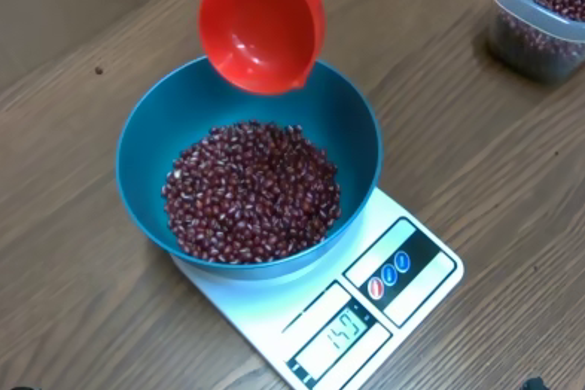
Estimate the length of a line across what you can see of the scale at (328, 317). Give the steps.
Physical size ≈ 15.0 cm
Opposite edges: (248, 342), (390, 199)
Apparent size = √((390 − 248)² + (342 − 199)²) = 202 px
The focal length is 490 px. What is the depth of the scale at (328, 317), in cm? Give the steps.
Depth = focal length × physical size ÷ apparent size = 490 × 15.0 ÷ 202 = 36.4 cm
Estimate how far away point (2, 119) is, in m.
0.459
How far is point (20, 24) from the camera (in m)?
0.448
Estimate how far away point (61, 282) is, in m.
0.382
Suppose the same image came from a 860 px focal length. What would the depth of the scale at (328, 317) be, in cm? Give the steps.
Depth = focal length × physical size ÷ apparent size = 860 × 15.0 ÷ 202 = 63.9 cm
